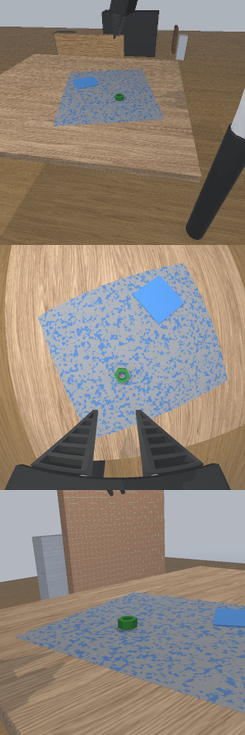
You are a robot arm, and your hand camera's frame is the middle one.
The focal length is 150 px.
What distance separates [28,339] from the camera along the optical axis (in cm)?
34.7

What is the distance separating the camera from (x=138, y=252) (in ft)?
1.089

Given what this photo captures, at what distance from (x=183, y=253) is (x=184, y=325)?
24.1cm

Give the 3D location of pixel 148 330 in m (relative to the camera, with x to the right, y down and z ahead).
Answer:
(0.065, -0.093, 0.357)

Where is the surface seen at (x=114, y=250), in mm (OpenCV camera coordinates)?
(-17, -334, 329)

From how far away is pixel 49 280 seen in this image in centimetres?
33.1

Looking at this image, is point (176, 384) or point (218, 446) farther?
point (218, 446)

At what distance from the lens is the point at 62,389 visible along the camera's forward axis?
0.365m

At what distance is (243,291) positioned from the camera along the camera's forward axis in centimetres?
35.3

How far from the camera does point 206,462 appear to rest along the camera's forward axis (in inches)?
45.51

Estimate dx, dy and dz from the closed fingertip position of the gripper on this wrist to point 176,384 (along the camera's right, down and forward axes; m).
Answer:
(0.150, 0.004, 0.242)

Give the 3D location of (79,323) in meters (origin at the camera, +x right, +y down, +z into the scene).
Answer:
(-0.107, -0.111, 0.349)

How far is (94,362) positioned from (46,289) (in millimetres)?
251

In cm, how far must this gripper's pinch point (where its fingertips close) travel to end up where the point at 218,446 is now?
160.5

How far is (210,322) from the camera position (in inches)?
14.19

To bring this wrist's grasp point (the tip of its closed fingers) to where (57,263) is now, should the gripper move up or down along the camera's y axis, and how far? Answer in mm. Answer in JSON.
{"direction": "up", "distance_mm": 343}

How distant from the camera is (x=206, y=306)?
1.166 feet

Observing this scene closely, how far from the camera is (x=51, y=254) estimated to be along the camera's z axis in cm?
32.0

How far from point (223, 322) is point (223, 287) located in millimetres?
124

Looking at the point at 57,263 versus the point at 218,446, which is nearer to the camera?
the point at 57,263

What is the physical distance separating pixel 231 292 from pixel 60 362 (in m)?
0.570

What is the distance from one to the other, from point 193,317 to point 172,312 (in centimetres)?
6.4

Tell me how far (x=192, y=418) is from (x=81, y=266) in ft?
1.758
